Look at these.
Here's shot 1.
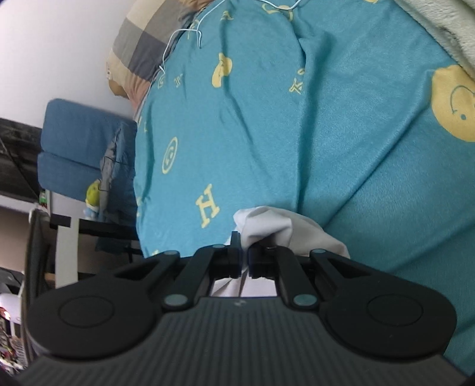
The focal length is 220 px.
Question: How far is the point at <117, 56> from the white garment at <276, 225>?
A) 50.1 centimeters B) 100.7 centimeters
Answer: B)

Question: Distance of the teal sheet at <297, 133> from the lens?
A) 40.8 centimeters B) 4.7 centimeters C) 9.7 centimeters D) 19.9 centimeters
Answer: D)

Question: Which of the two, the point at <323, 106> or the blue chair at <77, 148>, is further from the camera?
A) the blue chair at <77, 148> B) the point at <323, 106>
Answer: A)

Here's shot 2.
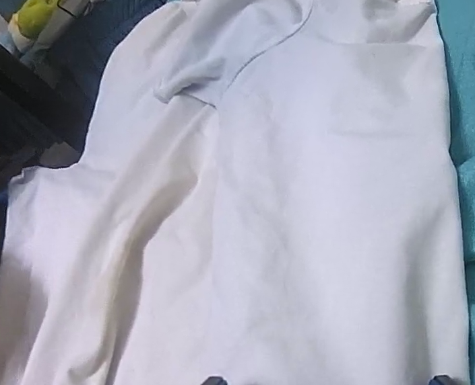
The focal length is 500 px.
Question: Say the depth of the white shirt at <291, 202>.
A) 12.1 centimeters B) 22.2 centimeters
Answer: B)

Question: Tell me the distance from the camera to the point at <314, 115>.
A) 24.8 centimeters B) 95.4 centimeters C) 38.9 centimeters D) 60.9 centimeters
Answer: A)

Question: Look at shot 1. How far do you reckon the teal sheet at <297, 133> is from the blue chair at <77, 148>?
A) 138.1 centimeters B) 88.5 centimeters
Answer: A)

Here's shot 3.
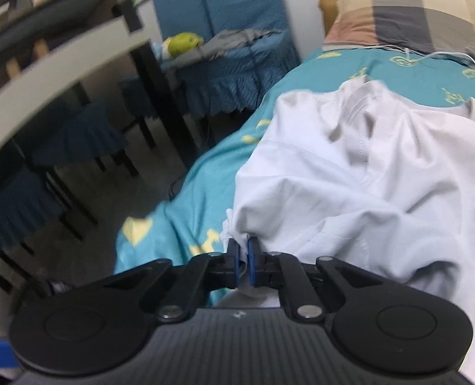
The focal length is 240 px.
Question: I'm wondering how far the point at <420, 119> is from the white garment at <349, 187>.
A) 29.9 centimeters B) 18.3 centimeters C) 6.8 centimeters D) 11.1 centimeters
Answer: D)

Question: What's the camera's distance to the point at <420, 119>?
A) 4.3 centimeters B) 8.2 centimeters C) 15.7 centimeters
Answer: C)

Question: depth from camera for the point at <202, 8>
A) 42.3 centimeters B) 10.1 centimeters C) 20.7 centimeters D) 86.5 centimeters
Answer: D)

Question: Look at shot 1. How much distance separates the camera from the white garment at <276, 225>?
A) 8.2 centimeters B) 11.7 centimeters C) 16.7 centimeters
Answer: B)

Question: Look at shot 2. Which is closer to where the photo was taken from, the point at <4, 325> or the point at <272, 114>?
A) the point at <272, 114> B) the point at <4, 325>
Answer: A)

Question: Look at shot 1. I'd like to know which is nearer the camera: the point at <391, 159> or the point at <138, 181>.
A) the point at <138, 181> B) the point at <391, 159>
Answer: B)

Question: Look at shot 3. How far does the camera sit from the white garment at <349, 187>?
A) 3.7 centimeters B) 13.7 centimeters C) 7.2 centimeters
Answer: B)

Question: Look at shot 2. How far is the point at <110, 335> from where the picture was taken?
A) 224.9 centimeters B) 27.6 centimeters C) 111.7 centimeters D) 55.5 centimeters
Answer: B)

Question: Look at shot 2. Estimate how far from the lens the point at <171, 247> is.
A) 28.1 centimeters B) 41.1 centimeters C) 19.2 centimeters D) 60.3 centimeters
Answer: A)

